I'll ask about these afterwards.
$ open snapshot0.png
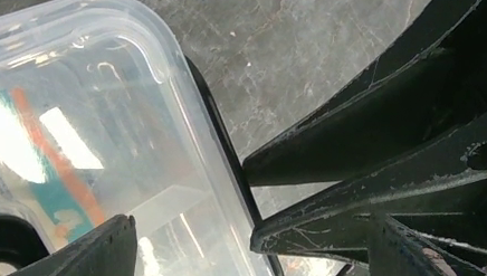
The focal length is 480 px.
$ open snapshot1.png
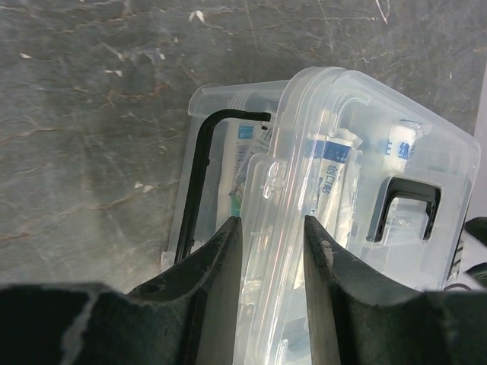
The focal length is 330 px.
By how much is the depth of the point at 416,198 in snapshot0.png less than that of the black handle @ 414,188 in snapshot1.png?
4.6 cm
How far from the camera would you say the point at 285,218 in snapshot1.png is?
14.7 cm
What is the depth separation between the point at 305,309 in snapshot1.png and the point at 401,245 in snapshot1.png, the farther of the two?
4.1 cm
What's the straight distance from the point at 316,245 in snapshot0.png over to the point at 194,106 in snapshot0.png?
6.5 cm
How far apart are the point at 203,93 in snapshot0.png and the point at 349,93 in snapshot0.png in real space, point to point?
5.2 cm
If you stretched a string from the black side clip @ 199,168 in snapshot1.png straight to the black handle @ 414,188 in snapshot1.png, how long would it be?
13.3 cm
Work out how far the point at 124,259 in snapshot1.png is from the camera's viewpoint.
24.3 cm
